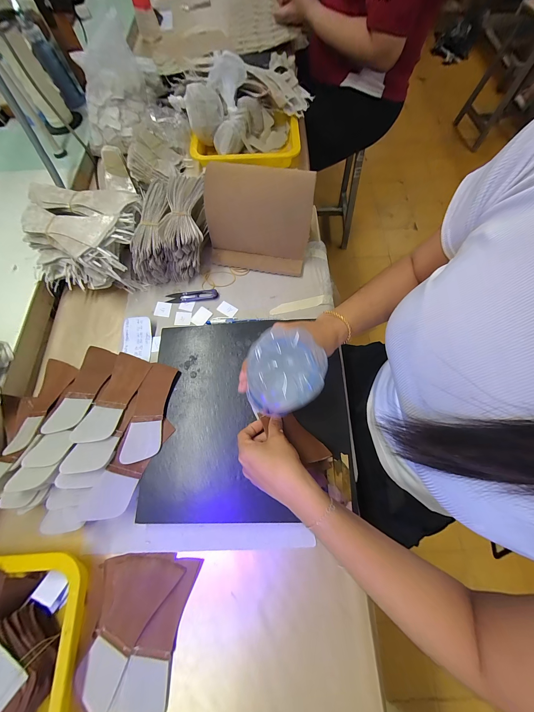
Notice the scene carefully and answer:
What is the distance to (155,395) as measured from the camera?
1.301ft

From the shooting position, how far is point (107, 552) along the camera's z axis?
13.25 inches

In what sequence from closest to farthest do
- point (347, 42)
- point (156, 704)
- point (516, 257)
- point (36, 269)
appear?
point (516, 257) → point (156, 704) → point (36, 269) → point (347, 42)

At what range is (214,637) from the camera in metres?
0.304

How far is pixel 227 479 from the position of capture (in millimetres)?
352

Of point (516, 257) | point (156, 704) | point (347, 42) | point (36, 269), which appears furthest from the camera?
point (347, 42)

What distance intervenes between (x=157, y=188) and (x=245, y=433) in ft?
1.614

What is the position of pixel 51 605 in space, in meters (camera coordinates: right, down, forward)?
(-0.277, 0.321, 0.312)

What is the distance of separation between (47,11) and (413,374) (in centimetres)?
103.3

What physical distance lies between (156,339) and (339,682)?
0.552 m

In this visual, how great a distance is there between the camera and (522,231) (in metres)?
0.181

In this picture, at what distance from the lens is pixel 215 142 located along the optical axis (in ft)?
1.941

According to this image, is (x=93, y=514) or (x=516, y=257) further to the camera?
(x=93, y=514)

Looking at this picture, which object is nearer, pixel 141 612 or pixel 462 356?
pixel 462 356

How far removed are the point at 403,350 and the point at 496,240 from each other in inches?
4.31

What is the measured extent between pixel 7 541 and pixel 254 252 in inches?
23.89

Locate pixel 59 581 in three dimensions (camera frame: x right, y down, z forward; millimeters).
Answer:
(-279, 304, 327)

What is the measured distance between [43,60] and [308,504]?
1.081 metres

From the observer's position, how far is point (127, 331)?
45.8cm

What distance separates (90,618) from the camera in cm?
31.3

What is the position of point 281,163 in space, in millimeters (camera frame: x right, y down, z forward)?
(34, -438, 586)

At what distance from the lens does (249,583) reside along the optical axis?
1.065 ft

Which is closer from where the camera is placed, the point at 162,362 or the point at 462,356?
the point at 462,356
